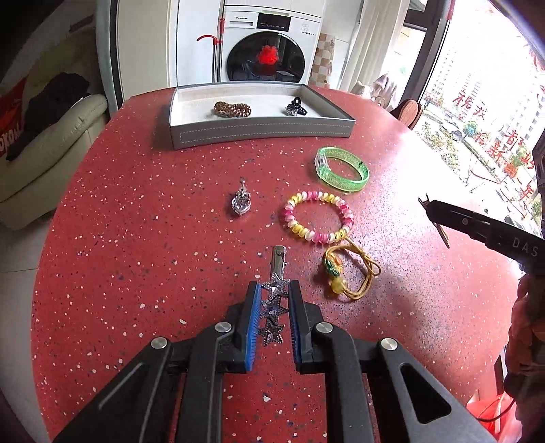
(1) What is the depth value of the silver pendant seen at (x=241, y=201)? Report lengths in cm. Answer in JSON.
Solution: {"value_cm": 19.7}
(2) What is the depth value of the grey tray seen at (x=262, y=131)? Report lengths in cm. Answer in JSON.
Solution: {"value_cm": 26.9}
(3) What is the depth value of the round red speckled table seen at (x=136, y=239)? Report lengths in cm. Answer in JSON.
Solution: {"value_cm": 16.3}
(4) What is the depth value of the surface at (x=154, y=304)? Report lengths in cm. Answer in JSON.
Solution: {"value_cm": 13.5}
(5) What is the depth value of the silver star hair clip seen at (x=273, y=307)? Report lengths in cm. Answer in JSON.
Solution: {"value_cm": 12.2}
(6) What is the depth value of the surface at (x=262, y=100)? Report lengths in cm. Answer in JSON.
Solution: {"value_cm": 37.3}
